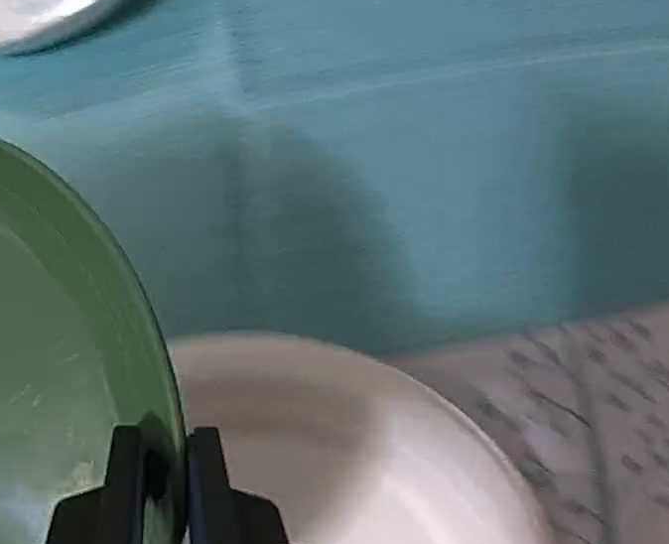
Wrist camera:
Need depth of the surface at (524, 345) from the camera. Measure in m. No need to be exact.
0.22 meters from the camera.
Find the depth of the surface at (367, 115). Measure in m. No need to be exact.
The depth is 0.25 meters.
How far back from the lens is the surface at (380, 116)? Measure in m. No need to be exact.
0.25 meters, roughly.
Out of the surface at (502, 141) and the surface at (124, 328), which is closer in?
Going with the surface at (124, 328).
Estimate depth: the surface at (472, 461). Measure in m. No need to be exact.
Roughly 0.19 meters from the viewpoint.
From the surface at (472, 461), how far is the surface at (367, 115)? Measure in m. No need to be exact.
0.15 meters
